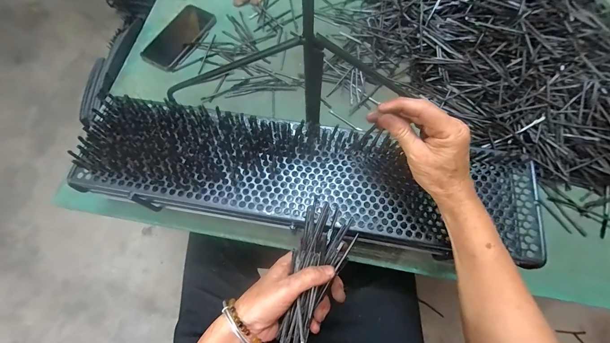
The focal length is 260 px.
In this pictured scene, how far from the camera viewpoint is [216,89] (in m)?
0.506

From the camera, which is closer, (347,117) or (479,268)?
(479,268)

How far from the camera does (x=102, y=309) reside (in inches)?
36.99

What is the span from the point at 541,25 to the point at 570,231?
1.150 ft

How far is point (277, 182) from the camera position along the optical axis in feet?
1.145

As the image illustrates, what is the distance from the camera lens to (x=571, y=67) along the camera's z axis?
444mm

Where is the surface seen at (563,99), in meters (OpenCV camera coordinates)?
(0.427, -0.119, 0.434)

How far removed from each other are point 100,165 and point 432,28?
1.939 ft

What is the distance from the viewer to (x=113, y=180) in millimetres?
350

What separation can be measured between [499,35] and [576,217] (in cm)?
32.6

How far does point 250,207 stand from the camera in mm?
337

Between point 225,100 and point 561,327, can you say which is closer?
point 225,100

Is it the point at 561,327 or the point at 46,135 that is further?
the point at 46,135

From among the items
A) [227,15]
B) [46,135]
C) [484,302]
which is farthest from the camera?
[46,135]

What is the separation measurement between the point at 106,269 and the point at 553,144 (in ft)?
4.309

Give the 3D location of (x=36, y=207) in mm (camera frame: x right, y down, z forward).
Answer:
(-1005, 135, 983)

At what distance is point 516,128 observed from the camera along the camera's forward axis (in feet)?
1.434

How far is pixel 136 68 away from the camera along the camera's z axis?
0.517m

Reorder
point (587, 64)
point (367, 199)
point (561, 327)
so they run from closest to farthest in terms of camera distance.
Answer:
point (367, 199)
point (587, 64)
point (561, 327)

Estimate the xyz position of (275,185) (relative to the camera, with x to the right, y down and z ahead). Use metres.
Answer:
(-0.039, 0.018, 0.348)

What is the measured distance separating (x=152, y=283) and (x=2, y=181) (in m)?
0.834

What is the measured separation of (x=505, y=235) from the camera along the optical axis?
32.2cm

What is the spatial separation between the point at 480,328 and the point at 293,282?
18.4 centimetres
